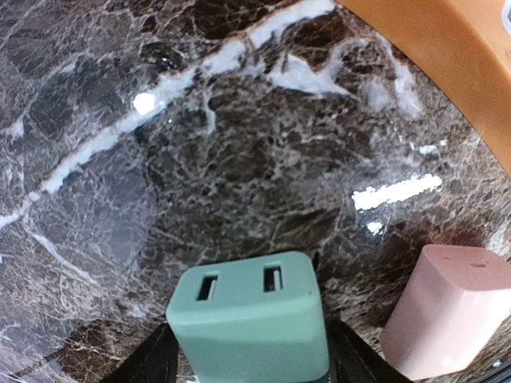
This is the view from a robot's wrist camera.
Find how much the teal plug at (x=249, y=311) is above or below the end effector axis, per the wrist camera. I need it in cm. Answer in a sentence.
In the end effector frame, the vertical misalignment between the approach axis and the teal plug at (x=249, y=311) is 3.7 centimeters up.
Sideways distance, fingertips to the teal plug at (x=249, y=311) (cm)? Answer in a sentence.
The left/right displacement of the teal plug at (x=249, y=311) relative to the tool tip is 0.2 centimeters left.
How far off is the teal plug at (x=249, y=311) from whoever took this picture (cm)? Answer in a sentence.
The teal plug at (x=249, y=311) appears at a camera distance of 6.1 centimeters.
